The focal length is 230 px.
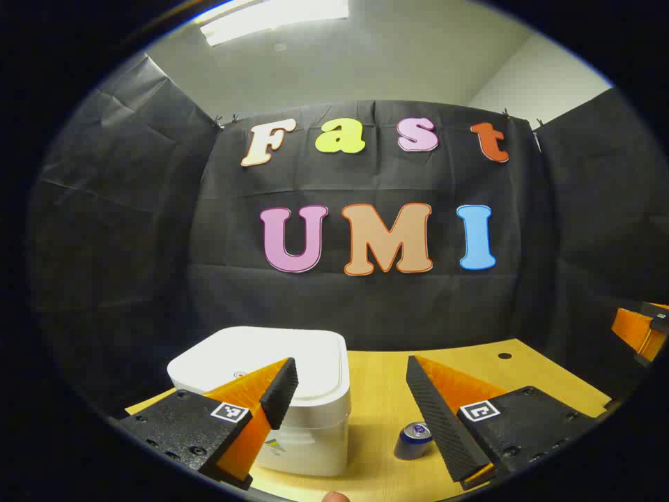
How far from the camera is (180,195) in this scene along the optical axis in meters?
0.79

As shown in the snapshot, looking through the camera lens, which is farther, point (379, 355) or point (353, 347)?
point (353, 347)

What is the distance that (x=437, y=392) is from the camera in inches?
3.15

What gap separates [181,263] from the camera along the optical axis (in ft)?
2.79

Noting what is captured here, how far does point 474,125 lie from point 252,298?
4.471 feet

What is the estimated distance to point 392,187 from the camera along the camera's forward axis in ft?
2.64

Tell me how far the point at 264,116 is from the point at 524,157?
1337mm

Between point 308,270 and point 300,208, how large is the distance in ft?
0.93

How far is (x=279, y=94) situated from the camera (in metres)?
1.68

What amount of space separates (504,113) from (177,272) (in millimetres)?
1856

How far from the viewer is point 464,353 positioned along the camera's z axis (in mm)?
599

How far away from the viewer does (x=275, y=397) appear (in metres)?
0.09

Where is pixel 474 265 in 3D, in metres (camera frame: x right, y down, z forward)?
(0.531, 0.061, 0.714)

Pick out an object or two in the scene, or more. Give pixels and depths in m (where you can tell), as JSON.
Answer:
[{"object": "white desktop bin", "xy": [319, 362]}, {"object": "pop can", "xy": [415, 439]}, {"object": "yellow wooden table", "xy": [382, 380], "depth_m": 0.519}]

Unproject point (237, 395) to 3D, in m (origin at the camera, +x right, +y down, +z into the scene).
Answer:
(-0.051, 0.082, 0.081)

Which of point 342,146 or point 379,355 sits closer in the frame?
point 379,355

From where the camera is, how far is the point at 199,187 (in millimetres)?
941

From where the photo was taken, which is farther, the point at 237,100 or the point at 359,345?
the point at 237,100
